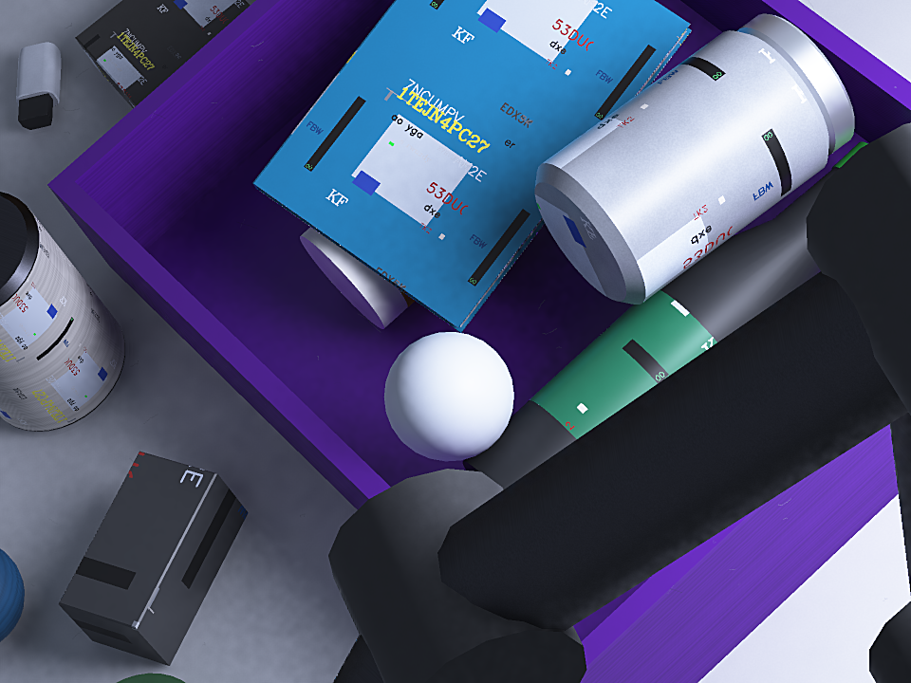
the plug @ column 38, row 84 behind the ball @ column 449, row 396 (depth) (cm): 29
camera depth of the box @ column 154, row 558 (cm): 150
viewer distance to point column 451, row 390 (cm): 141
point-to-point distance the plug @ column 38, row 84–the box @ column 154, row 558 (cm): 32
